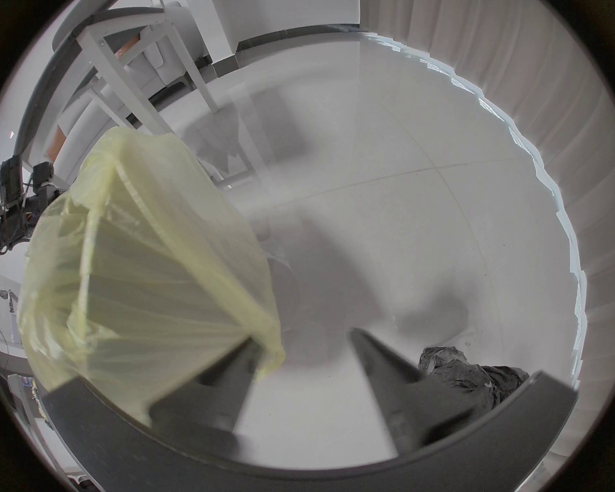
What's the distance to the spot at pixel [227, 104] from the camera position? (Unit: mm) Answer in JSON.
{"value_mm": 471}
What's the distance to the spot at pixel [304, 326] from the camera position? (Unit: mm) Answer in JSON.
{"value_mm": 239}
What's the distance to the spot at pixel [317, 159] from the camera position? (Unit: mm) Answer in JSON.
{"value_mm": 325}
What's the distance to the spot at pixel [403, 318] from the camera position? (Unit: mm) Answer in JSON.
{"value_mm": 223}
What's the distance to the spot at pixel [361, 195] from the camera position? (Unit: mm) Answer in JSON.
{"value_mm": 289}
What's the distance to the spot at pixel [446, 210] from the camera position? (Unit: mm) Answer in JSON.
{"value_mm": 260}
